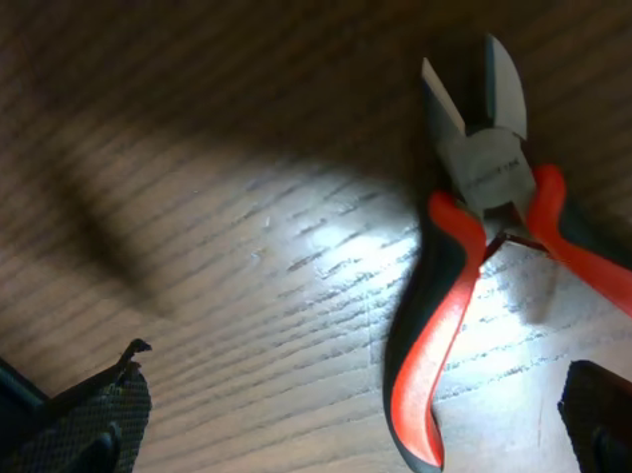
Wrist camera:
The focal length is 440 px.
From the tips of the fingers, how far is it to the pliers at pixel <503, 241>? Use centimetres.

4.7

